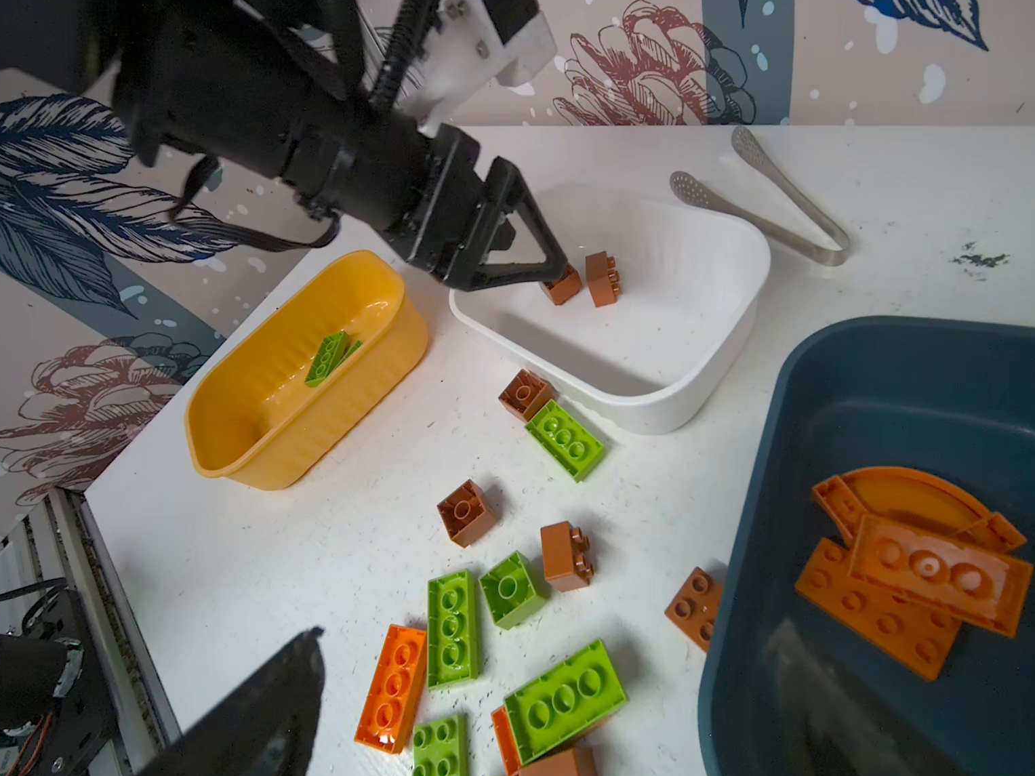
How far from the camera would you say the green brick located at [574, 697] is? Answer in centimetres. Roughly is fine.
25 centimetres
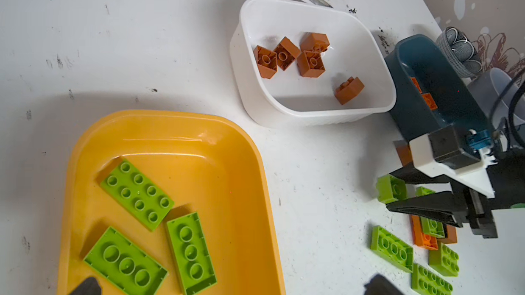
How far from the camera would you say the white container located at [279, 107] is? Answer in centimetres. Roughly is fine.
31 centimetres
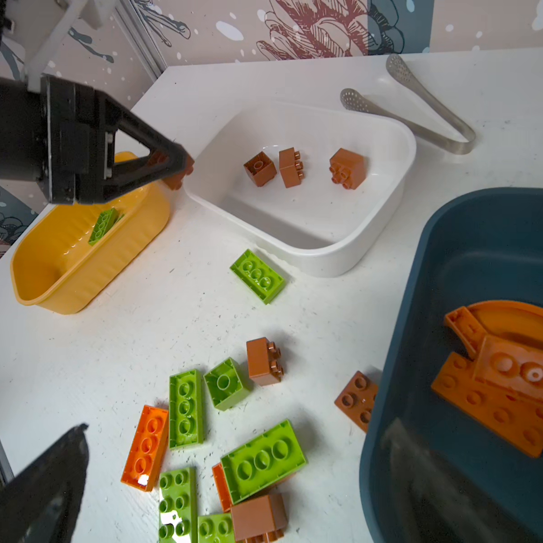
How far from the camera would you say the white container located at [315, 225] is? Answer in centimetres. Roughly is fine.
35 centimetres
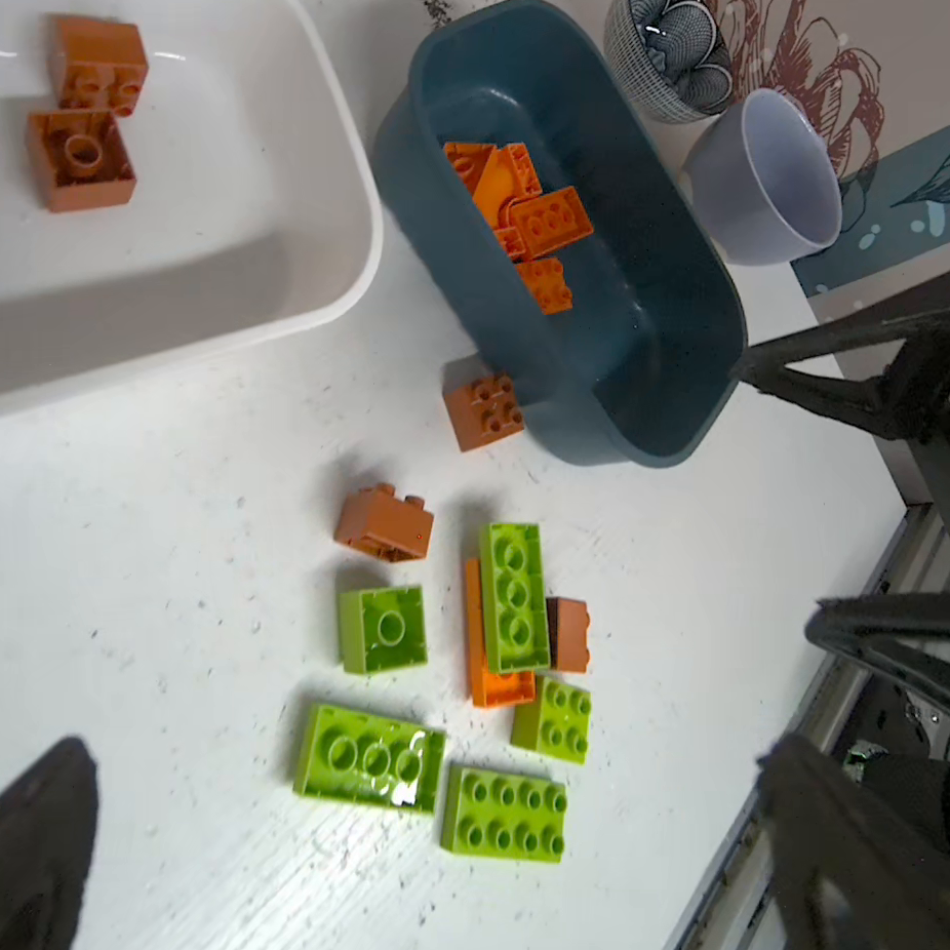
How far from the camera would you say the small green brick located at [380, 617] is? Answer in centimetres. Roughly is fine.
30 centimetres
